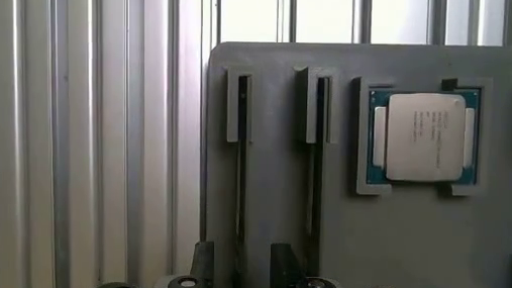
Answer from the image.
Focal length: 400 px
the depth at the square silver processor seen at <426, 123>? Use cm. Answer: Around 18.9 cm.
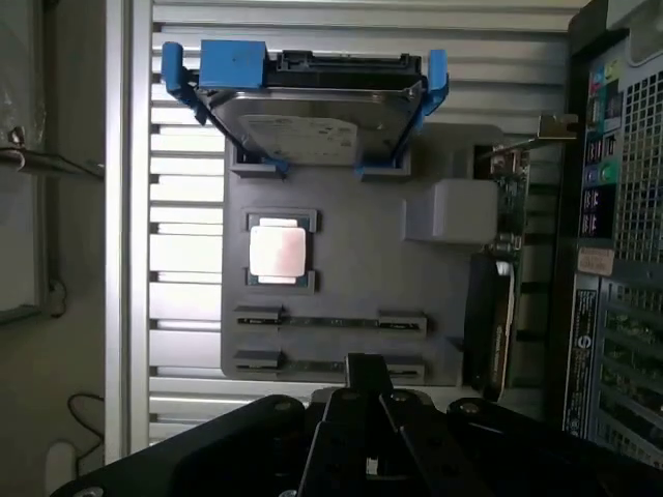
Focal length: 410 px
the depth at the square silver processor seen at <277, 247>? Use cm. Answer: Around 30.8 cm.
